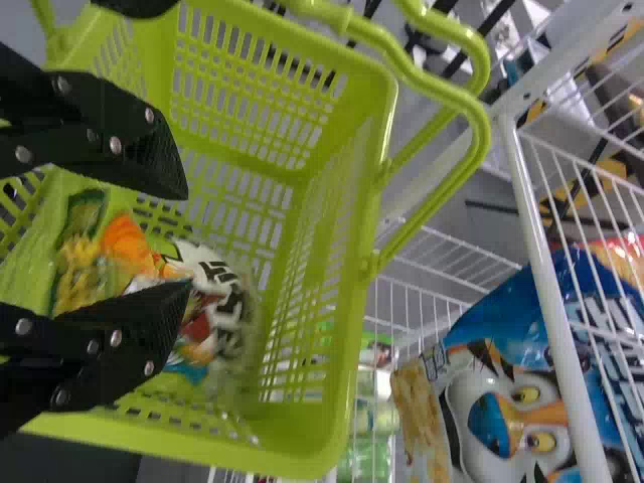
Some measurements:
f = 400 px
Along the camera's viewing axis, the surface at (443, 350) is 445 millimeters out.
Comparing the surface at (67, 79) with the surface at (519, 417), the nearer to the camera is the surface at (67, 79).
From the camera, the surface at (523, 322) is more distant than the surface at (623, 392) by 64 millimeters.
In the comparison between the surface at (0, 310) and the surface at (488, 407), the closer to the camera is the surface at (0, 310).
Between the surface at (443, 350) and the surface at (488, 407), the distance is 84 millimeters.
